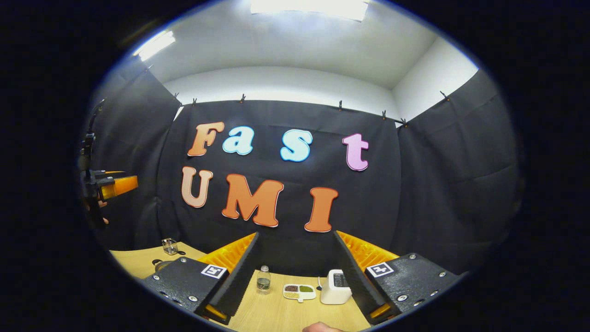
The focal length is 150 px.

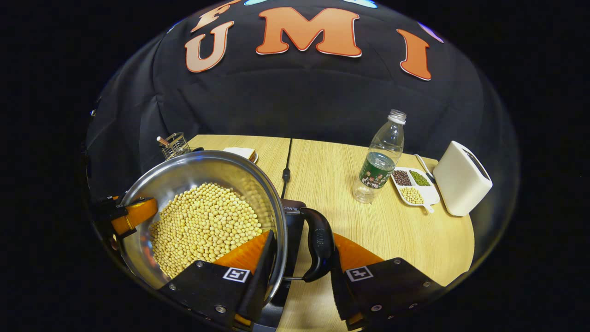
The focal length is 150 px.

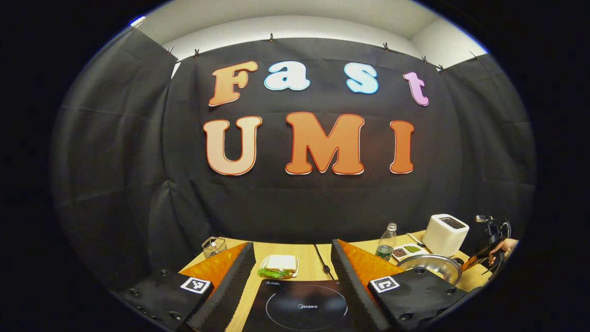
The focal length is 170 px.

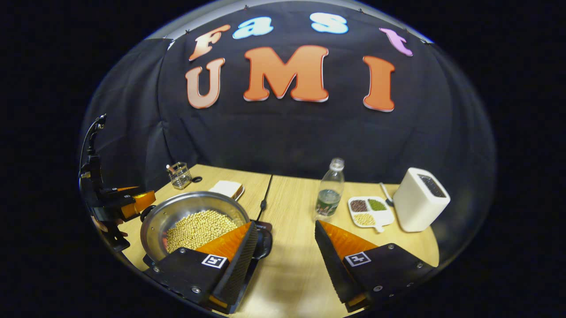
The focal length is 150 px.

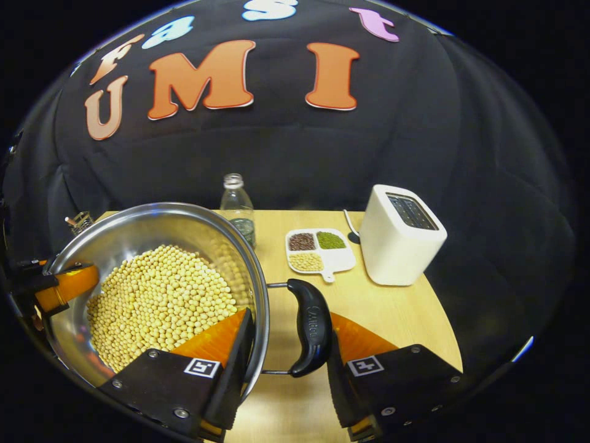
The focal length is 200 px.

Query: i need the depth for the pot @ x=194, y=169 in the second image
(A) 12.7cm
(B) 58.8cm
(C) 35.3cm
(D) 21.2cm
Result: (D) 21.2cm
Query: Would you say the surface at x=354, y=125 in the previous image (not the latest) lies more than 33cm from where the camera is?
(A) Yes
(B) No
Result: (A) Yes
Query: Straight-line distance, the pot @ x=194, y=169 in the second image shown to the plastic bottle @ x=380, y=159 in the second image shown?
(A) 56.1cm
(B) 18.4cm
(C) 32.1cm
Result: (C) 32.1cm
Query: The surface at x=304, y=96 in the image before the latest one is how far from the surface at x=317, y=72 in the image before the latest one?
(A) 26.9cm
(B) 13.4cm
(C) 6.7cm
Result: (B) 13.4cm
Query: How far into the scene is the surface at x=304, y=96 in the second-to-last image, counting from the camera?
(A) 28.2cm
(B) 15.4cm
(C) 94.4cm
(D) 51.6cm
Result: (D) 51.6cm
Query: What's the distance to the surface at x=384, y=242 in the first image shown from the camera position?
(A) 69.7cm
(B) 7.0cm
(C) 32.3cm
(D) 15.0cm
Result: (A) 69.7cm
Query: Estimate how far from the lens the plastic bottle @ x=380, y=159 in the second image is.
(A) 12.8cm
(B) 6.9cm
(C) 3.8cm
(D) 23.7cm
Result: (D) 23.7cm
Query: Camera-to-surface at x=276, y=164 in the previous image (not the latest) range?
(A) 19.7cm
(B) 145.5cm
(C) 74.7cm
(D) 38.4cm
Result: (C) 74.7cm
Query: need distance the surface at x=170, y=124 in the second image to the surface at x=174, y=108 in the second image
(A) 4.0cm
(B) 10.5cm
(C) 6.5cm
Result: (B) 10.5cm
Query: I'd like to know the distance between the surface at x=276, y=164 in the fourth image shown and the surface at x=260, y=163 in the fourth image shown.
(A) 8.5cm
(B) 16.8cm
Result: (A) 8.5cm
